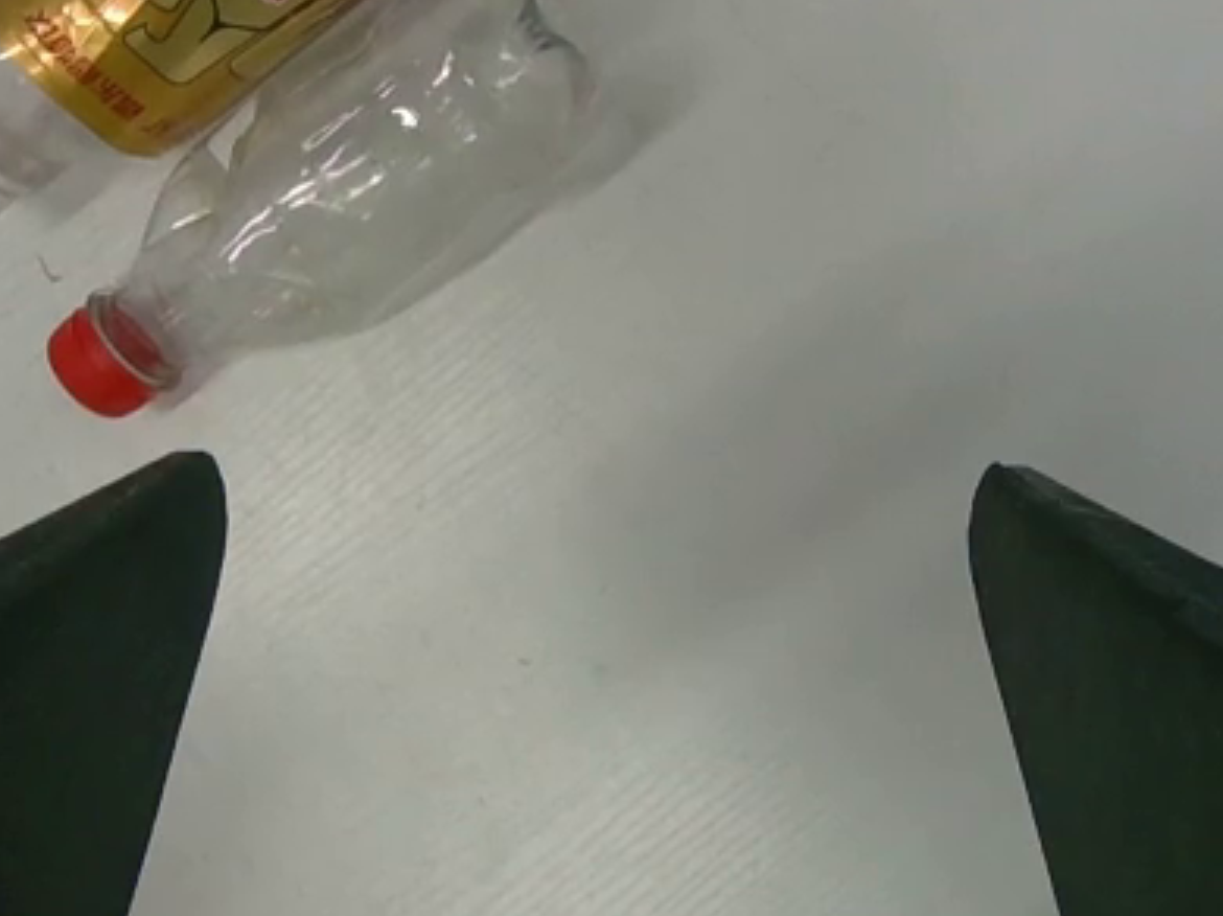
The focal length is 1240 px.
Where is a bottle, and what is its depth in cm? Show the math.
Position in the image: (415, 133)
Edge pixels: (91, 409), (548, 22)
Size in pixels = √((548 - 91)² + (409 - 22)²) = 599 px
True size ≈ 15.1 cm
Depth = focal length · true size / size in pixels = 1240 · 15.1 / 599 = 31.3 cm
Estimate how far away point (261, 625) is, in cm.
33.3
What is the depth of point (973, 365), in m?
0.332
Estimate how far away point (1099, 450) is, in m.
0.330
